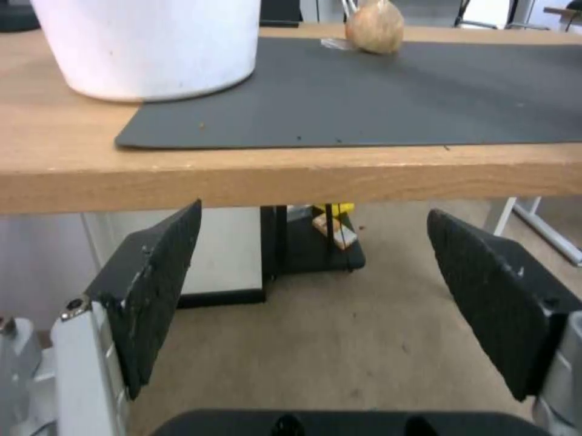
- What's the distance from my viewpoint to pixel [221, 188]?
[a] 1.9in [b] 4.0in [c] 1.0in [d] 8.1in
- [d] 8.1in
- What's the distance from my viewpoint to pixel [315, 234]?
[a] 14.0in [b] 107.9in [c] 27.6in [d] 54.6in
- [d] 54.6in
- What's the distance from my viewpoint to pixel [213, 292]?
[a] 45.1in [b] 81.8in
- [a] 45.1in
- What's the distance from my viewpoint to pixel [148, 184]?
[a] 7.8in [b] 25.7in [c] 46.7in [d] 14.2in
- [a] 7.8in
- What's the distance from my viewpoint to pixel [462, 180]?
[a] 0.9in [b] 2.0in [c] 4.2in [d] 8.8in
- [d] 8.8in
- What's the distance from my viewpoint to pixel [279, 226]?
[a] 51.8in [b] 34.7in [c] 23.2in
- [a] 51.8in
